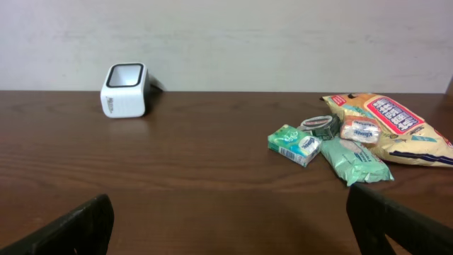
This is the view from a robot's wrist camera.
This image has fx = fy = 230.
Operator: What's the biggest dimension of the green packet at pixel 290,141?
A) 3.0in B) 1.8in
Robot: A
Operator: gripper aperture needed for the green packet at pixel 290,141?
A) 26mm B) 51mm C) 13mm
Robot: B
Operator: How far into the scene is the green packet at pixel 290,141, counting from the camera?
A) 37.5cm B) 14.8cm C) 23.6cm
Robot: A
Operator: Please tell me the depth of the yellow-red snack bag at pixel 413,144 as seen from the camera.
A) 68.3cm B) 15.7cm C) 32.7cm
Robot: C
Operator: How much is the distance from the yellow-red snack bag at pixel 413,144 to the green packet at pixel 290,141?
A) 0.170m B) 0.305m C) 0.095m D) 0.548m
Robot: A
